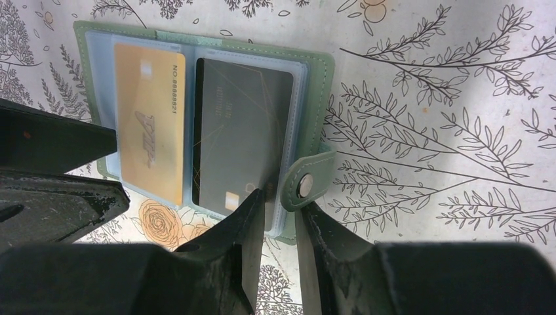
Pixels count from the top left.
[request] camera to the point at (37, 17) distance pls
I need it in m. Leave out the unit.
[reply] 0.19
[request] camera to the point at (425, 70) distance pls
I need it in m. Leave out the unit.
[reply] 0.12
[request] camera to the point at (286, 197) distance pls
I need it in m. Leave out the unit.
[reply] 0.10
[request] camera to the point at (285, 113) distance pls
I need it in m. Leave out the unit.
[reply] 0.13
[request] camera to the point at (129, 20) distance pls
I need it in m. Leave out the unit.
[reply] 0.17
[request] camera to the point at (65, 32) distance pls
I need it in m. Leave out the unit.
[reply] 0.19
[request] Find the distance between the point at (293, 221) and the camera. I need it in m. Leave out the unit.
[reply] 0.16
